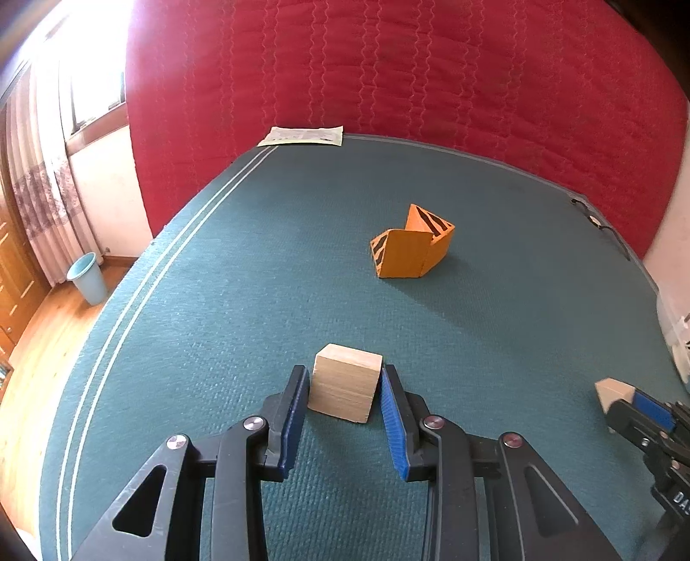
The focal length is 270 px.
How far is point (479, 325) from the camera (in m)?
0.160
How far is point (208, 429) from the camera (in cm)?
10.8
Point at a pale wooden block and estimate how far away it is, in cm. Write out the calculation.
Pixel: (345, 385)
Opposite edges: (311, 375), (375, 391)
Span in pixels = sqrt((375 - 311)^2 + (391 - 375)^2) = 66 px
Real span: about 3.0 cm
Distance = focal length * real span / span in pixels = 270 * 3.0 / 66 = 12.3 cm
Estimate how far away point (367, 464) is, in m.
0.105
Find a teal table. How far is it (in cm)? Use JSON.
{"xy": [216, 302], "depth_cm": 16.1}
